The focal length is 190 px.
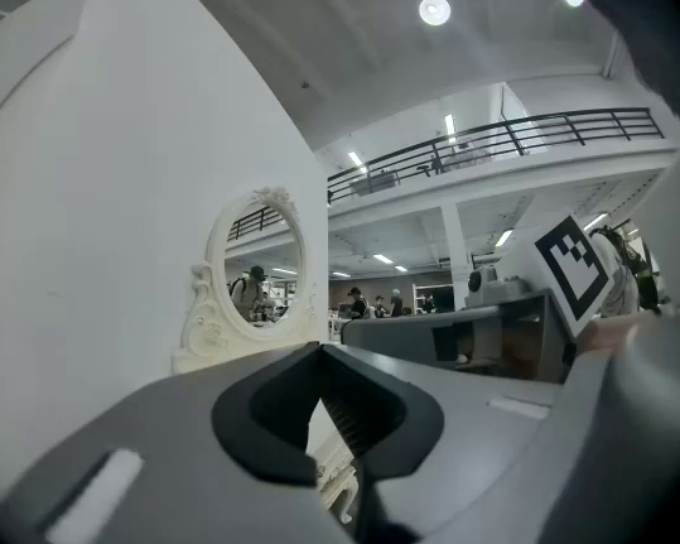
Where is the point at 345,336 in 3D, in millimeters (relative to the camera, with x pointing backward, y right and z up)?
(-142, 4, -49)

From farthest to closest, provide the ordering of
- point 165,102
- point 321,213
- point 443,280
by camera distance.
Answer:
1. point 443,280
2. point 321,213
3. point 165,102

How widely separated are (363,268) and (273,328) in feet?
19.330

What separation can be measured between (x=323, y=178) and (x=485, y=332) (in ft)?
4.830

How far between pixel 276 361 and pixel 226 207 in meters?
0.746

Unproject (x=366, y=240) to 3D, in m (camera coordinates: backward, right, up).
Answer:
(-4.435, 0.630, 0.736)

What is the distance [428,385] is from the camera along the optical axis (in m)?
0.067

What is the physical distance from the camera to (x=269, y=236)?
0.874 meters

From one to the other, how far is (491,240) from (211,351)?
5615 mm

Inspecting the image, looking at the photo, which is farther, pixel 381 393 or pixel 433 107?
pixel 433 107

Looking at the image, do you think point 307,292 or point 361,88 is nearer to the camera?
point 307,292

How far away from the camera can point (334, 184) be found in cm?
385.1

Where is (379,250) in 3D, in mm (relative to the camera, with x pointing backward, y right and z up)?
(-5192, 1080, 580)

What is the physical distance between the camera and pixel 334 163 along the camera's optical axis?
17.187 ft

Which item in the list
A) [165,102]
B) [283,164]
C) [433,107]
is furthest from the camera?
[433,107]

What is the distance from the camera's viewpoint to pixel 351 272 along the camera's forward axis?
21.876 ft

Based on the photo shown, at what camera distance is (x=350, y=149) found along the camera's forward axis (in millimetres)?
4836

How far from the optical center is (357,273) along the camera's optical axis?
6.805 metres

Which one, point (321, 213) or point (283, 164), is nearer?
point (283, 164)

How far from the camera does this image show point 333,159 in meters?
5.118

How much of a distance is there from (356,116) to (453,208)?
11.816 ft

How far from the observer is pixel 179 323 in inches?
18.94

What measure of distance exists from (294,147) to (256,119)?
0.319 metres
